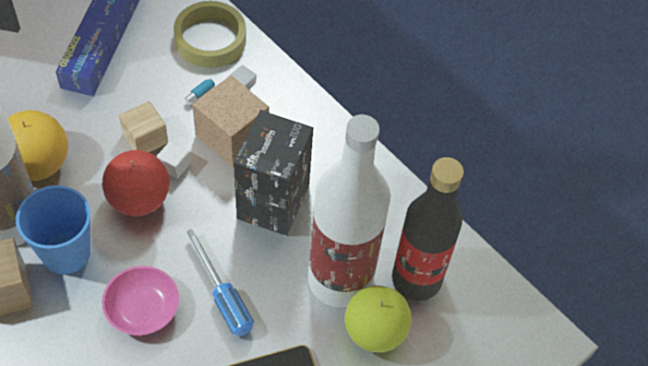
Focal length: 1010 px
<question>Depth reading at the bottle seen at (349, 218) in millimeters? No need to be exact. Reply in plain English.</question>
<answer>Roughly 985 mm from the viewpoint.</answer>
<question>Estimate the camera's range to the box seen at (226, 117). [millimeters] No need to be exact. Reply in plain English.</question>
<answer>Looks like 1196 mm.</answer>
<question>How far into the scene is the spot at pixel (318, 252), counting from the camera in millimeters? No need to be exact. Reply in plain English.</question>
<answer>1066 mm from the camera.</answer>
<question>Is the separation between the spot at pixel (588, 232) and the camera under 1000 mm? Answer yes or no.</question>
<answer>no</answer>
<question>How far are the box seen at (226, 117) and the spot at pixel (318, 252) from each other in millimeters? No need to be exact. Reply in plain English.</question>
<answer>My estimate is 228 mm.</answer>
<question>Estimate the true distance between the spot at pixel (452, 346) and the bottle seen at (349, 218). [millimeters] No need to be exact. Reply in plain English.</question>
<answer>Estimated: 239 mm.</answer>
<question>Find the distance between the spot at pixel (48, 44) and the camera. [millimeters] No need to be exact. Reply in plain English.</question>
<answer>I'd estimate 1326 mm.</answer>
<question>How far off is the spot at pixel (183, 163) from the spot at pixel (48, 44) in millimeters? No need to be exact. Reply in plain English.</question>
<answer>Estimated: 270 mm.</answer>
